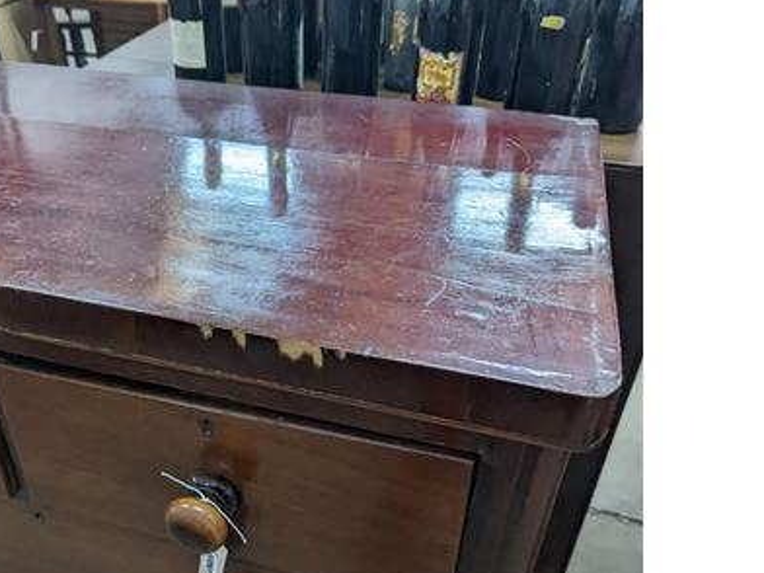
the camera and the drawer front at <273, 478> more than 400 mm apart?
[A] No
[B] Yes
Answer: [B] Yes
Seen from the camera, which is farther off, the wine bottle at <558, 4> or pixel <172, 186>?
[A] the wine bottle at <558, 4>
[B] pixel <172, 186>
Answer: [A] the wine bottle at <558, 4>
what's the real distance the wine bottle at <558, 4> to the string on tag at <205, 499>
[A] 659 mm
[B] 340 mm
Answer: [A] 659 mm
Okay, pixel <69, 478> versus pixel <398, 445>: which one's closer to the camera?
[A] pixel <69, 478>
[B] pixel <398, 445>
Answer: [B] pixel <398, 445>
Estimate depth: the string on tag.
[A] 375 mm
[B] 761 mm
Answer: [B] 761 mm
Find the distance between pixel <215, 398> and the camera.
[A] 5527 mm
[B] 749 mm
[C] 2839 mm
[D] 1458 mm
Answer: [B] 749 mm
